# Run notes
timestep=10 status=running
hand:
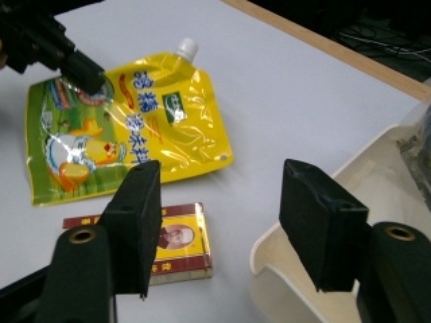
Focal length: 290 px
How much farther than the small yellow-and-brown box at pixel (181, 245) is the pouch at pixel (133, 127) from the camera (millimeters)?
My estimate is 67 millimetres.
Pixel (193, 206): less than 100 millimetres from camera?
Nope
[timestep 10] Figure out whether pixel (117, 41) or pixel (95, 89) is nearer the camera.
Pixel (95, 89) is nearer the lens.
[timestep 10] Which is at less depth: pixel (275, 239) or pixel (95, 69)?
Pixel (275, 239), I think.
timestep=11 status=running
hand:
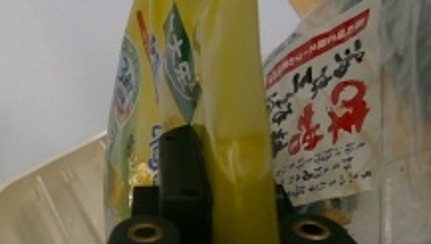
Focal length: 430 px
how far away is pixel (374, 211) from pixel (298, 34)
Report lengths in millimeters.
approx 117 millimetres
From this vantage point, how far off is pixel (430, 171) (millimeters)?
About 158 millimetres from the camera.
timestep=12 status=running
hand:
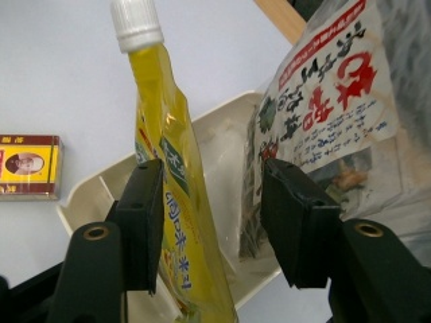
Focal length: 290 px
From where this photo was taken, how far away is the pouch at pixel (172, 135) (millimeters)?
It's roughly 126 millimetres from the lens.
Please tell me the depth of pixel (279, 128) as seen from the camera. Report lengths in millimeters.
It's roughly 213 millimetres from the lens.
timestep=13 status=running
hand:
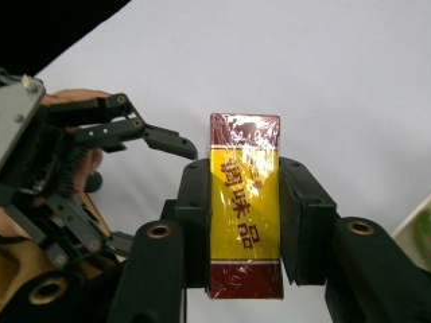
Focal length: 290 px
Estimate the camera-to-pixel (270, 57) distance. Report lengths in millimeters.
It's roughly 398 millimetres from the lens.
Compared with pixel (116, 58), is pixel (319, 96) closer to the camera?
Yep
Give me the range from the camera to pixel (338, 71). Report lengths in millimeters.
Pixel (338, 71) sits about 361 millimetres away.
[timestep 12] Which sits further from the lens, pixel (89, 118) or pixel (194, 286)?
Pixel (89, 118) is farther.
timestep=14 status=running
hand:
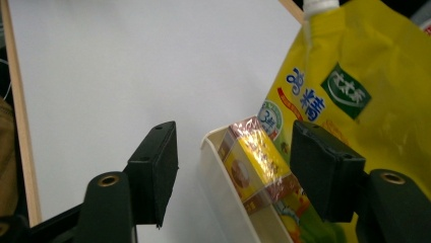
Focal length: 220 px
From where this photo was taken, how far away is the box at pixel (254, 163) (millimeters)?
Around 165 millimetres.
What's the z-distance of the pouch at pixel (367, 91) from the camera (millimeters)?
120 millimetres or so.
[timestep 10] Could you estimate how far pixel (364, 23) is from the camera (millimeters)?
I'd say 1949 millimetres.
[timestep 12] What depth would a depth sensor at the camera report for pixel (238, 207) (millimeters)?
Pixel (238, 207) sits about 314 millimetres away.
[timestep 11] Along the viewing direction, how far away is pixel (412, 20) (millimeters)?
Pixel (412, 20) sits about 183 millimetres away.
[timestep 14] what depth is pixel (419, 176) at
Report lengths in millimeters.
It's 102 millimetres away.
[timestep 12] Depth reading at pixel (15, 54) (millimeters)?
313 millimetres from the camera.
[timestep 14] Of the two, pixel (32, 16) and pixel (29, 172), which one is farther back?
That's pixel (32, 16).
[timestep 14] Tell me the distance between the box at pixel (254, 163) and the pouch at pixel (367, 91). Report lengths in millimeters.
Approximately 85 millimetres.
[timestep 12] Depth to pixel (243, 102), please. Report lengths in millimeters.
Estimated at 319 millimetres.
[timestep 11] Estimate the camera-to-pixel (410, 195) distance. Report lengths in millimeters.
163 millimetres or so.
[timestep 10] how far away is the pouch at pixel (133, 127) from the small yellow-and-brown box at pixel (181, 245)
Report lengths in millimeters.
Straight line: 135 millimetres.
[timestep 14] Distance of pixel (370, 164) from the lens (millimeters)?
The depth is 123 millimetres.
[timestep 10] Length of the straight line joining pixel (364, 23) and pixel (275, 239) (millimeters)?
My estimate is 2178 millimetres.
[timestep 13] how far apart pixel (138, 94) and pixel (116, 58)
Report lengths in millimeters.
About 95 millimetres, straight-line.
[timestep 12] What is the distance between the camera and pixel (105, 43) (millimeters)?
348 millimetres from the camera.
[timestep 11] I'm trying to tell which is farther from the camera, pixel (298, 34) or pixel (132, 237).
Pixel (298, 34) is farther.
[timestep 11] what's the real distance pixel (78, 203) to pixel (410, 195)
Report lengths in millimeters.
Just about 236 millimetres.
